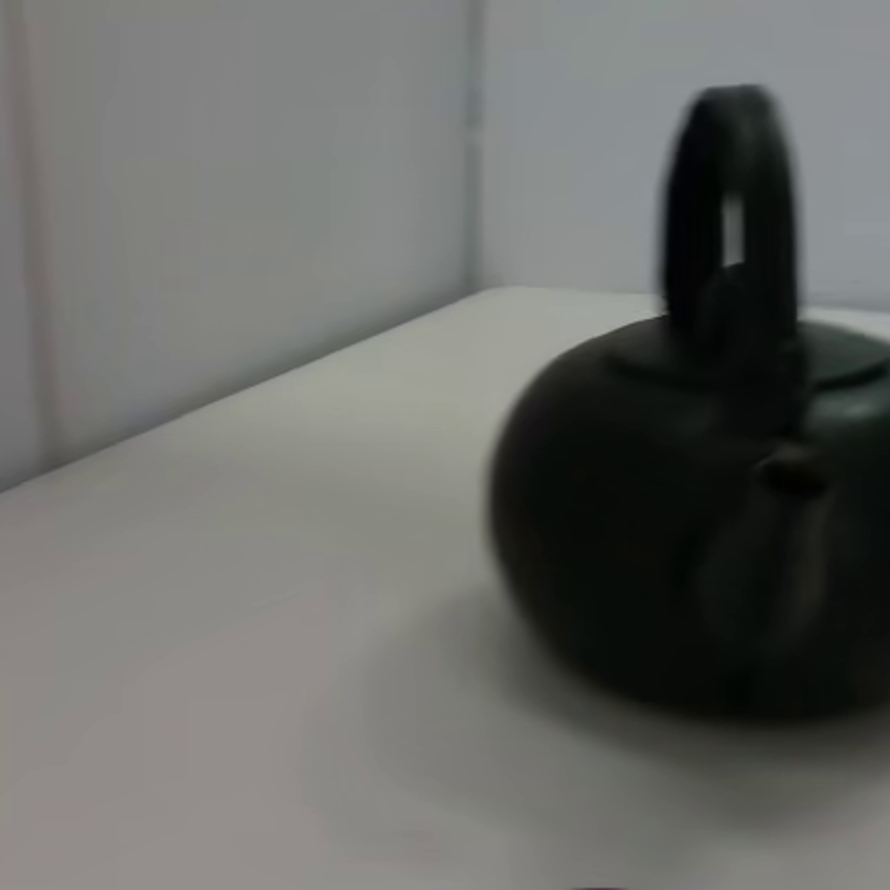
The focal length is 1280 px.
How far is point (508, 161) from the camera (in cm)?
85.2
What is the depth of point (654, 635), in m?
0.31
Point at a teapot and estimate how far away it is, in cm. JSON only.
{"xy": [747, 510], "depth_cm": 26.1}
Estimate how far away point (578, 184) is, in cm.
83.2
